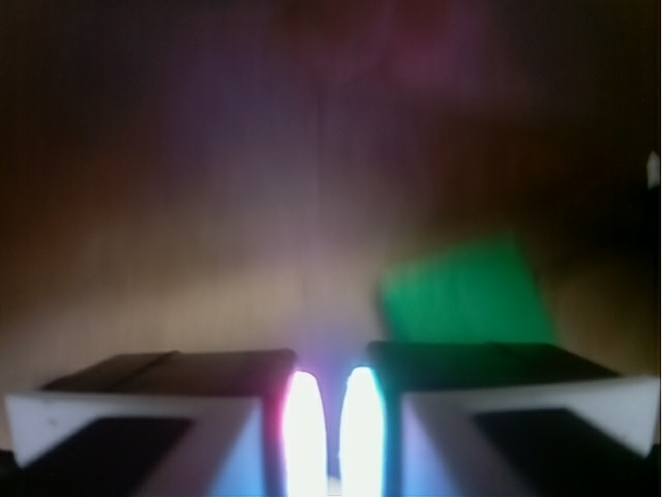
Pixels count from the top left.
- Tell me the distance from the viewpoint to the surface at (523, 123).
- The distance from the camera to the surface at (523, 123) is 93mm.
